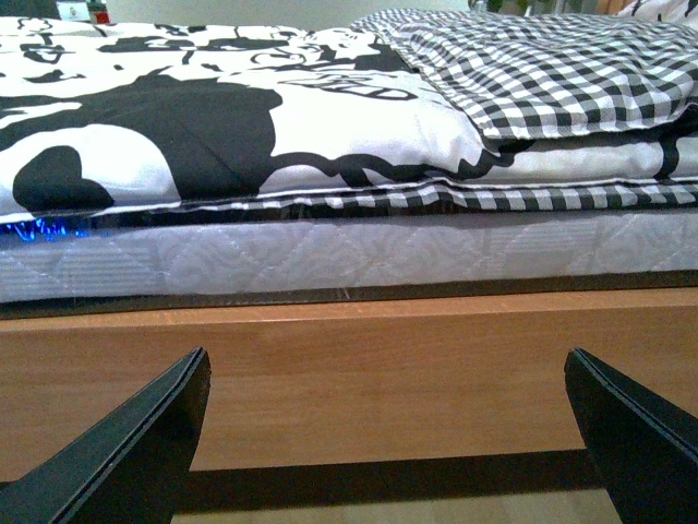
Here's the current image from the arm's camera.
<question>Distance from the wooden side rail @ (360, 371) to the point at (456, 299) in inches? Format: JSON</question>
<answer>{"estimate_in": 3.5}</answer>
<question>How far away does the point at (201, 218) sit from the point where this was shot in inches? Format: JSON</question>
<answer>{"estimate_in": 10.7}</answer>
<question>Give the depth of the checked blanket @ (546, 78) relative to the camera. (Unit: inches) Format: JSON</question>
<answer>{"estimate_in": 13.1}</answer>
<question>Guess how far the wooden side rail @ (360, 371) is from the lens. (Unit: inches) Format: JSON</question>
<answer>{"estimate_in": 12.7}</answer>
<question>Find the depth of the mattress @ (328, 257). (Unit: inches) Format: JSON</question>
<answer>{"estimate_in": 11.8}</answer>
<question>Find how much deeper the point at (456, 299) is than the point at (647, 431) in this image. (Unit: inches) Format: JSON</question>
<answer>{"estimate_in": 9.6}</answer>
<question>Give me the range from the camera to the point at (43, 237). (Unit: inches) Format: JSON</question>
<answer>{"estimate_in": 10.4}</answer>
